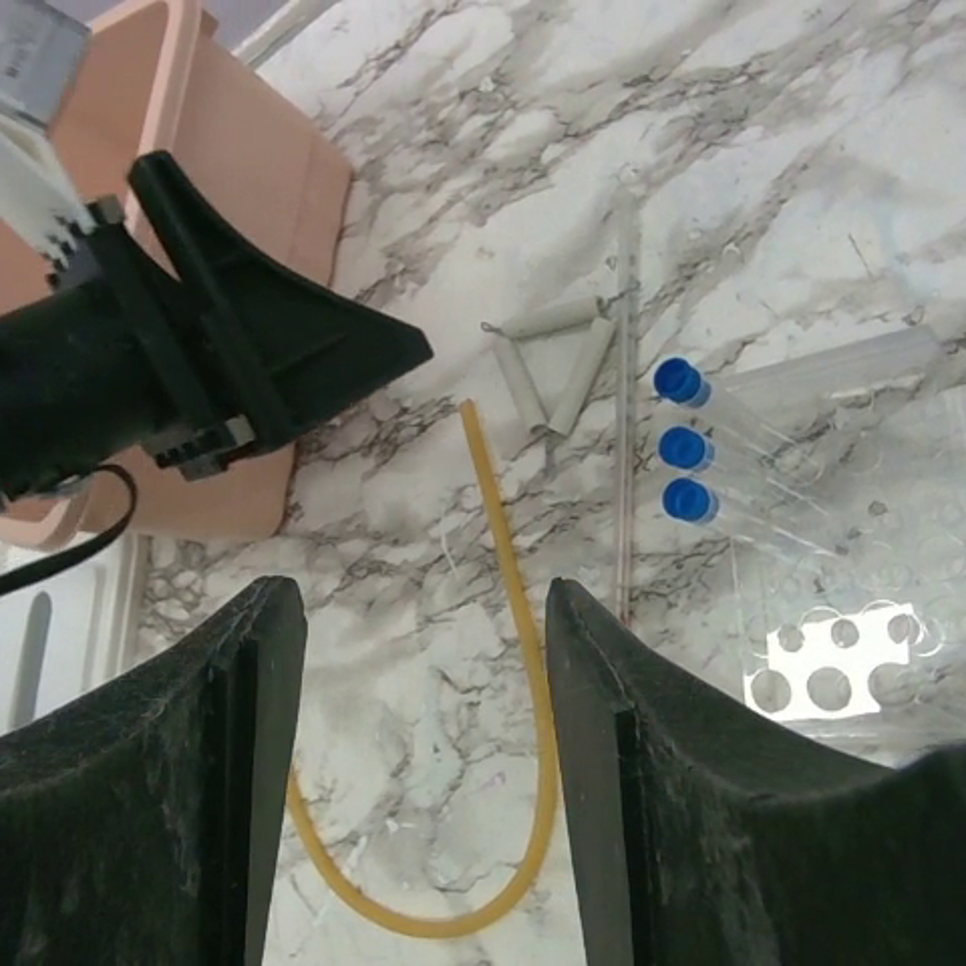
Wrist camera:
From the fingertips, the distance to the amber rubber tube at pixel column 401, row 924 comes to 32 centimeters.
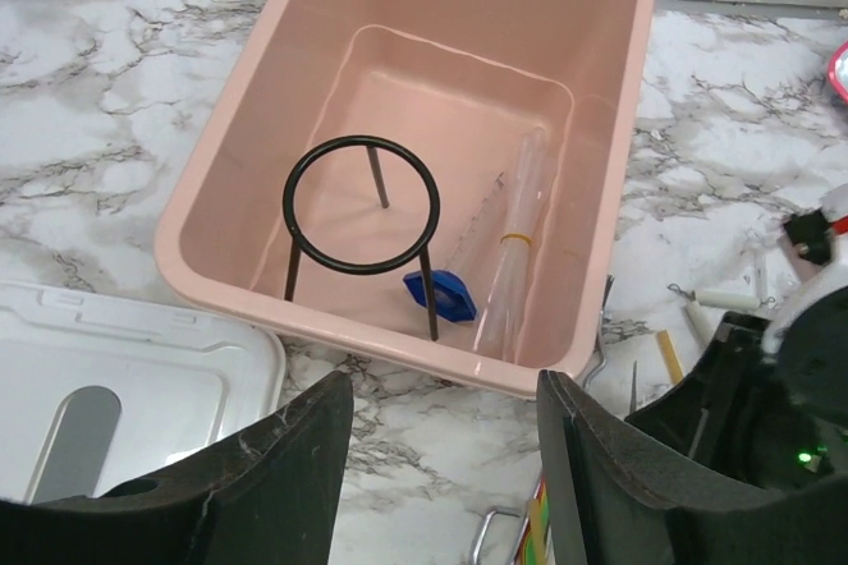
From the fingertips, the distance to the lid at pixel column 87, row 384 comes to 31 centimeters.
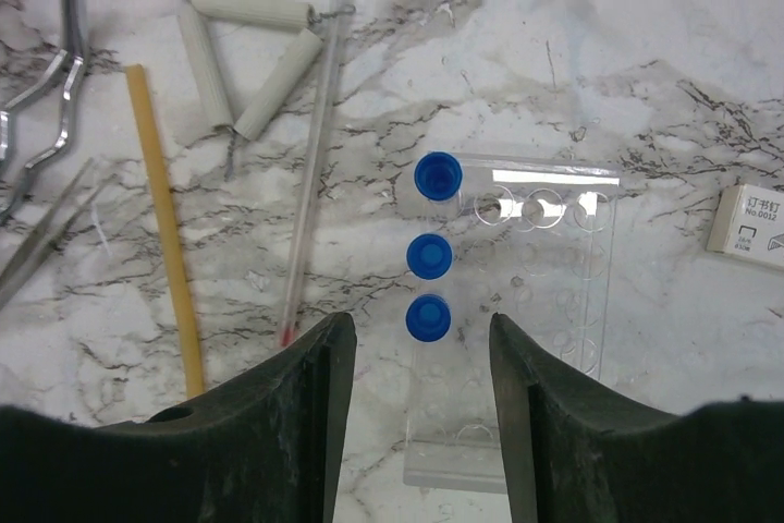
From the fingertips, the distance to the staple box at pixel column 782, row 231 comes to 16 centimeters.
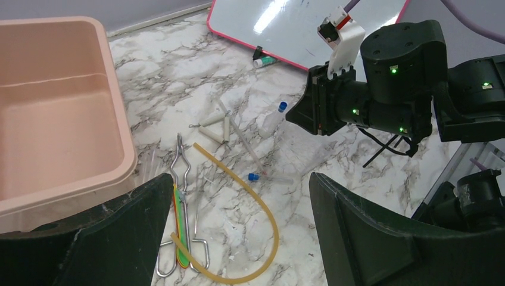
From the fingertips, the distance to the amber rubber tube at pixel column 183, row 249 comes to 28 centimeters.
